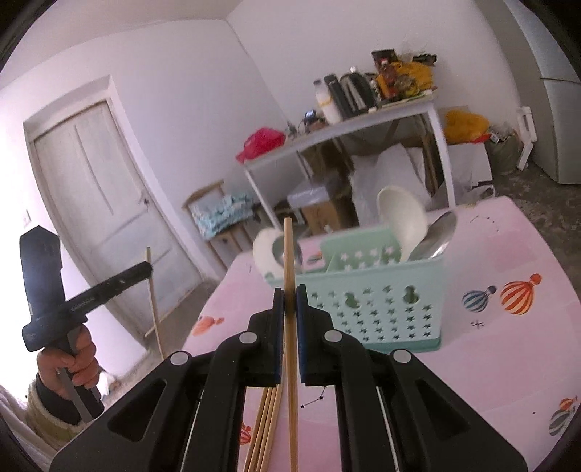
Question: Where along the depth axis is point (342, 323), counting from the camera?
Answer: ~23.8 centimetres

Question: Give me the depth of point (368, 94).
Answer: ~81.0 centimetres

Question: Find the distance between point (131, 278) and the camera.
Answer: ~19.2 centimetres

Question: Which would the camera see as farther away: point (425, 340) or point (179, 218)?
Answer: point (179, 218)

